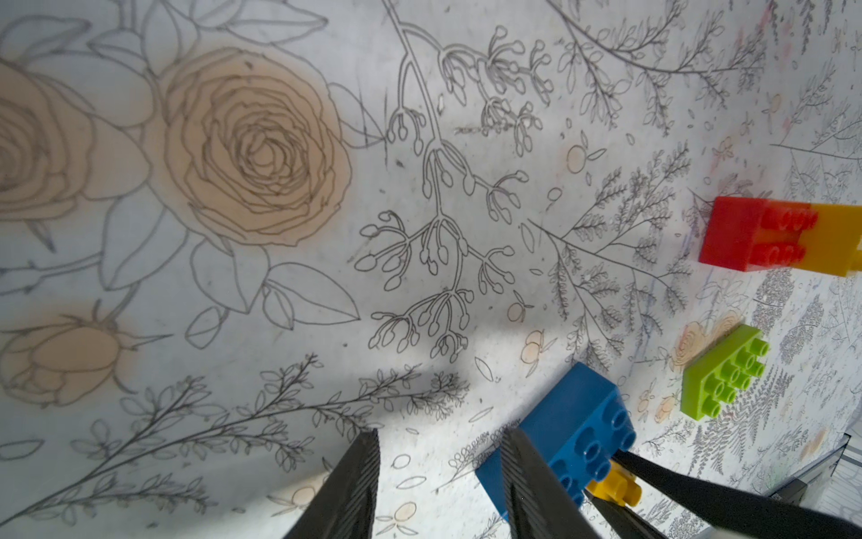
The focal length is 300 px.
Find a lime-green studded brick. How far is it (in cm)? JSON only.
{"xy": [719, 375], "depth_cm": 18.0}
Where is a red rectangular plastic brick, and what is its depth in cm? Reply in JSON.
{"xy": [755, 229], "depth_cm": 13.7}
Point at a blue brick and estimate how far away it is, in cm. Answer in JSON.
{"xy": [576, 425], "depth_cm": 11.7}
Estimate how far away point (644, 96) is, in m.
0.112
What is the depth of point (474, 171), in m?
0.091
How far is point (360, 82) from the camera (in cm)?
7.3
